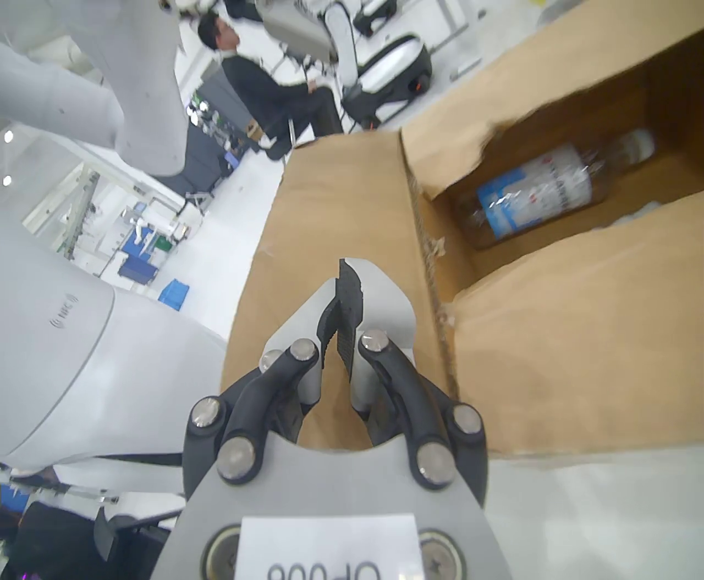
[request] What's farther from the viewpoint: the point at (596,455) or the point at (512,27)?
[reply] point at (512,27)
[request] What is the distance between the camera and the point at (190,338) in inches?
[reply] 13.9
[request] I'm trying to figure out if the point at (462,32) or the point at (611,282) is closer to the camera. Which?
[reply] point at (611,282)
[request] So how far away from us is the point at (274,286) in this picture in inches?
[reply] 6.8
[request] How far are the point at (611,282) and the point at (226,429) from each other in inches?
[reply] 6.4
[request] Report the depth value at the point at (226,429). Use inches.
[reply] 2.4
